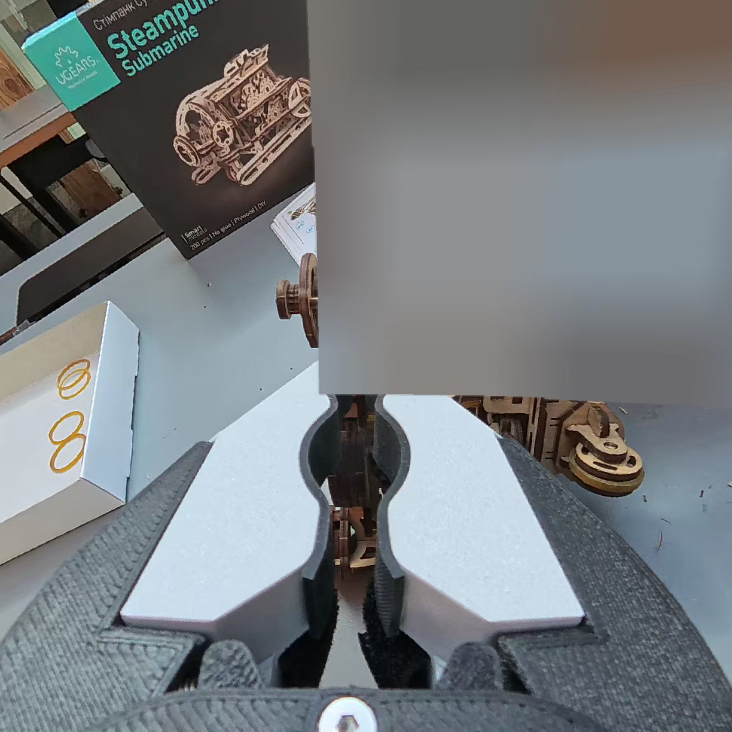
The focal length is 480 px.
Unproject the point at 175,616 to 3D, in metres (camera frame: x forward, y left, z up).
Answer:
(0.063, 0.026, -0.034)

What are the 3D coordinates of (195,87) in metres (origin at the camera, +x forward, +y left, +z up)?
(0.364, 0.125, 0.202)

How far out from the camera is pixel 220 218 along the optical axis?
426 millimetres

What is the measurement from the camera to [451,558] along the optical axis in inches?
2.79

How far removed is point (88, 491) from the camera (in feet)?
0.822

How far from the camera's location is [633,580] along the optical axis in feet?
0.221

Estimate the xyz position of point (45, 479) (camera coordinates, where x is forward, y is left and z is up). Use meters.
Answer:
(0.307, 0.208, -0.074)

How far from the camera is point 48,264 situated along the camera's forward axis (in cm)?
55.5

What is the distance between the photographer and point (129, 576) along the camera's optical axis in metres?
0.068

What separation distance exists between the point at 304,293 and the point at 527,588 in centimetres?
8.7

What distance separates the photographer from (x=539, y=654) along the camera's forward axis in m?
0.058

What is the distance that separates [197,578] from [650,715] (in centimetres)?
5.9

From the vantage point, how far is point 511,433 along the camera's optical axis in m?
0.156

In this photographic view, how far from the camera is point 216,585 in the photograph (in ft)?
0.219

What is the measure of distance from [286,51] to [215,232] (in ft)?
0.490
